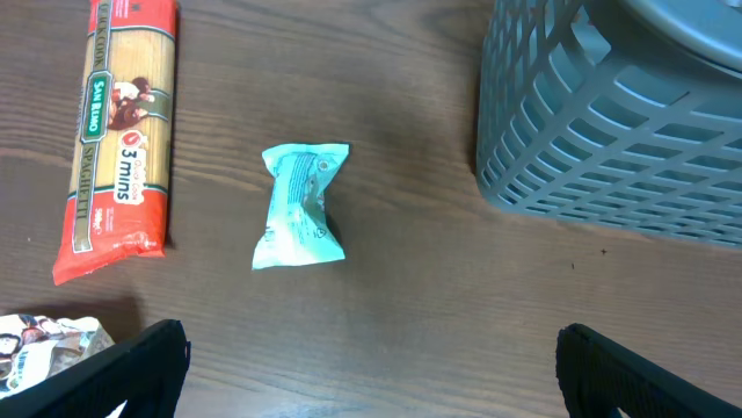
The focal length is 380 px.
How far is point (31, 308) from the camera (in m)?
0.328
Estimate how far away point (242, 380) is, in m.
0.323
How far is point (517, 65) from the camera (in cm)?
25.3
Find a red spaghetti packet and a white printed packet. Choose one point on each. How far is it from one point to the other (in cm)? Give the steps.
Red spaghetti packet: at (117, 197), depth ≈ 33.1 cm
White printed packet: at (297, 243), depth ≈ 32.4 cm
Gap across the image ≈ 16.6 cm
Depth gap = 33.1 − 32.4 = 0.7 cm
Straight-line distance = √(gap across the image² + depth gap²) = √(16.6² + 0.7²) = 16.6 cm
